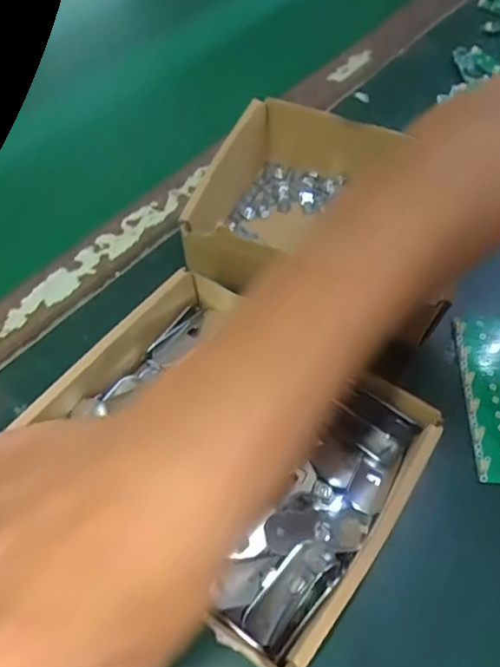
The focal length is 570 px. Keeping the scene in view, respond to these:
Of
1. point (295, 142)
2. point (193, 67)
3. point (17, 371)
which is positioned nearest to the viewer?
point (17, 371)

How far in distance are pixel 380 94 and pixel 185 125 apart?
553mm

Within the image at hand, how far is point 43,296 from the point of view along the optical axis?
1.227ft

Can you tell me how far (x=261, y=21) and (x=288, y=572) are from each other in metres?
0.778

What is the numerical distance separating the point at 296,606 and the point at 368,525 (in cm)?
4.9

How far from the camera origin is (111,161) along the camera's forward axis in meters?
0.999

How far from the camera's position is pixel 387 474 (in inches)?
11.05

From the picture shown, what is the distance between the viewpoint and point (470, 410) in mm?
331

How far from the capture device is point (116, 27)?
2.699 feet

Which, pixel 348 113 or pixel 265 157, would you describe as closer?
pixel 265 157

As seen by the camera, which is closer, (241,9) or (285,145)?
(285,145)

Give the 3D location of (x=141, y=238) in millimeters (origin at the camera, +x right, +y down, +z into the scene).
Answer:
(-76, -66, 405)

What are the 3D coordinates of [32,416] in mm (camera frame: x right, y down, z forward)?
(-106, 41, 286)

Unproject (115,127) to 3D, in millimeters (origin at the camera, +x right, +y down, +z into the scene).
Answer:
(-219, -337, 952)

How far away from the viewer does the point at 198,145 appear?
3.350 ft

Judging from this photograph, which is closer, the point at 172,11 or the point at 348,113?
the point at 348,113

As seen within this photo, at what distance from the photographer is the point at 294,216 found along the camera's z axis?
41.8 centimetres

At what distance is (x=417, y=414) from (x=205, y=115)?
2.726 ft

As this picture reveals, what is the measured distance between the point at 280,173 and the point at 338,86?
5.55 inches

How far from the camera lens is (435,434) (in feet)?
0.876

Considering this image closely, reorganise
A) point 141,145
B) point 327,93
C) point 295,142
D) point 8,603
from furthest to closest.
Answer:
point 141,145 → point 327,93 → point 295,142 → point 8,603

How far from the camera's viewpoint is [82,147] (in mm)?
962

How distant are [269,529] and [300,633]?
0.044 metres
